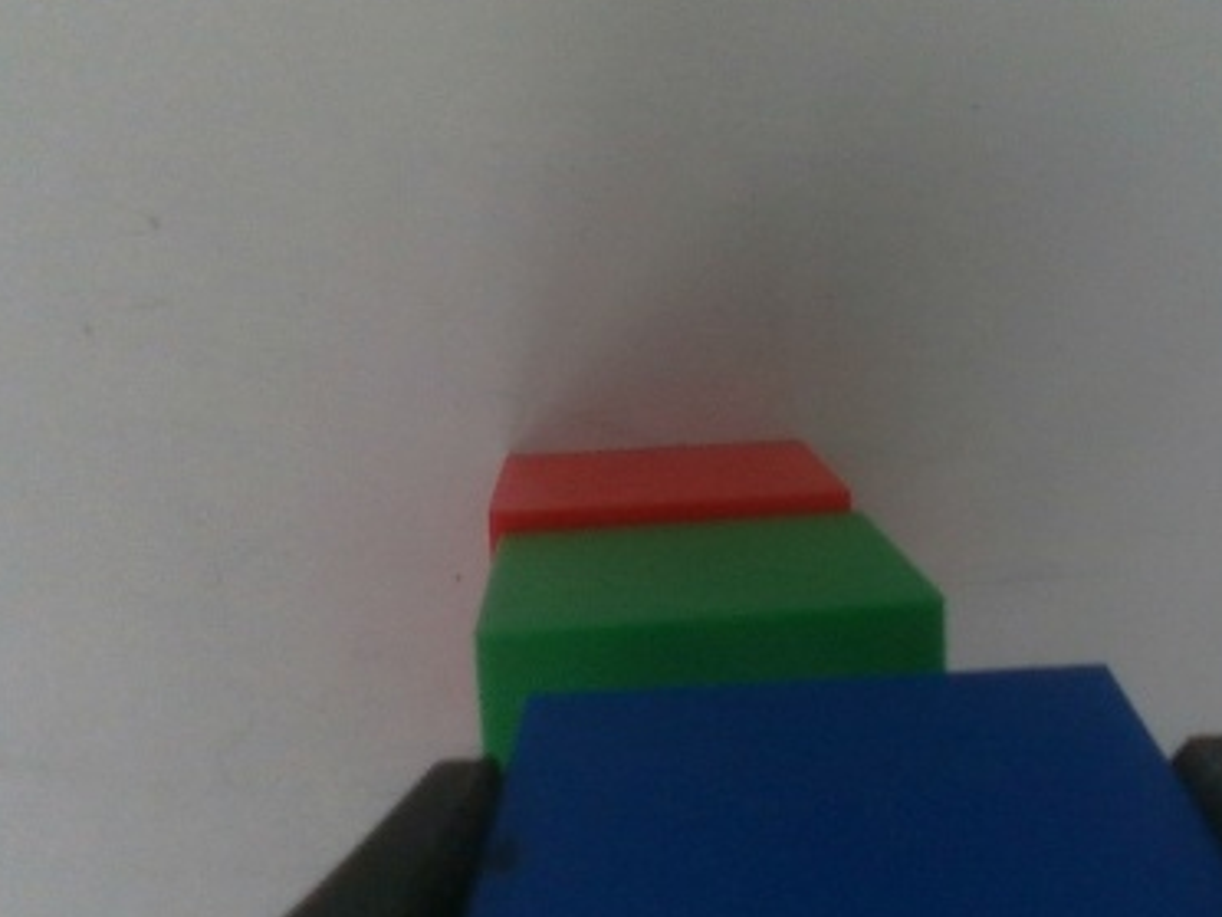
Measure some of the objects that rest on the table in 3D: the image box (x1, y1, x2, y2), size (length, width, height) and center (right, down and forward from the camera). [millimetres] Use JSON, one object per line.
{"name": "red block", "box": [489, 440, 851, 549], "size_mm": [51, 10, 31], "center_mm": [9, 4, 229]}

